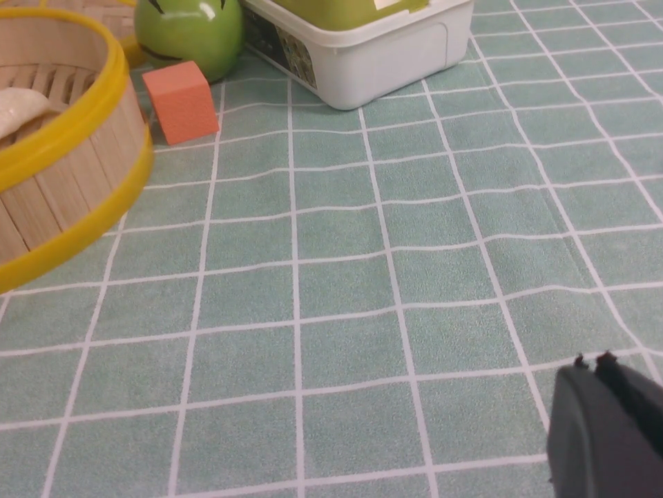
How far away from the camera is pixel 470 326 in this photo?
0.903 ft

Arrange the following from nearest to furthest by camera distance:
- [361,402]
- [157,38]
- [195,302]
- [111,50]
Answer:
[361,402], [195,302], [111,50], [157,38]

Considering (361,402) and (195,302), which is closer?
(361,402)

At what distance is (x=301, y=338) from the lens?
0.280 m

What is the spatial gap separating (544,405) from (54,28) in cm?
38.9

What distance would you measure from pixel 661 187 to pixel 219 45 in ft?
0.962

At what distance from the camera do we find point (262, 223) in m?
0.343

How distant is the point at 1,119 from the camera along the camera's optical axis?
364 millimetres

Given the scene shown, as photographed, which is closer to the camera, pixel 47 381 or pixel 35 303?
pixel 47 381

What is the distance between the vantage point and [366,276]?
1.002 feet

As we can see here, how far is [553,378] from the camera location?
251 millimetres

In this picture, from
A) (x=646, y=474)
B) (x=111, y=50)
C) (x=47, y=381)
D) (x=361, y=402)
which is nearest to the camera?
(x=646, y=474)

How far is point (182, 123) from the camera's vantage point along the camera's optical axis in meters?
0.405

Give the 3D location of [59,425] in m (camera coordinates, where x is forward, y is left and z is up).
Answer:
(0.261, 0.112, -0.073)

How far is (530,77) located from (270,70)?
18.8 centimetres

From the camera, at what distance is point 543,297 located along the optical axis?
28.3 cm

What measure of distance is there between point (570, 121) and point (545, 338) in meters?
0.177

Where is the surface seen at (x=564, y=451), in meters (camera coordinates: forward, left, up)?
(0.090, -0.034, -0.029)

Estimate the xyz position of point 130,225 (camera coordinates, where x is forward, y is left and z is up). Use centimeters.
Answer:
(35.3, 11.2, 1.3)

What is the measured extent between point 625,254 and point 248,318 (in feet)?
0.595

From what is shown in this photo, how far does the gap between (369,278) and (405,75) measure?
0.596ft

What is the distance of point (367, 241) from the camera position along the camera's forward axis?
12.74 inches

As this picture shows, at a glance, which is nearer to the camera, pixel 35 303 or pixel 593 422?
pixel 593 422
